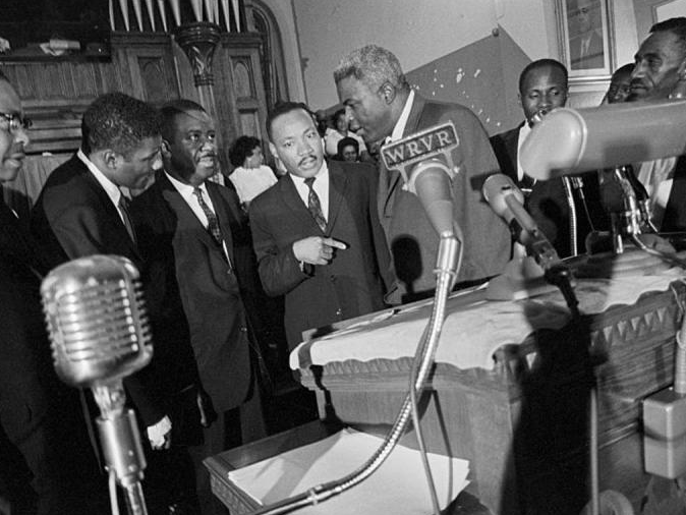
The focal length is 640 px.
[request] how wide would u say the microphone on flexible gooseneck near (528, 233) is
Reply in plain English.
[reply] About 3.3 centimetres across.
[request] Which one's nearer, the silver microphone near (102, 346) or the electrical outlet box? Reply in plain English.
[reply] Going with the silver microphone.
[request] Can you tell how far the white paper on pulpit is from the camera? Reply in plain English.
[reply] Around 86.1 centimetres.
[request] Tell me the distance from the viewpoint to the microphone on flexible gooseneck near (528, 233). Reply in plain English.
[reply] Estimated at 86.7 centimetres.
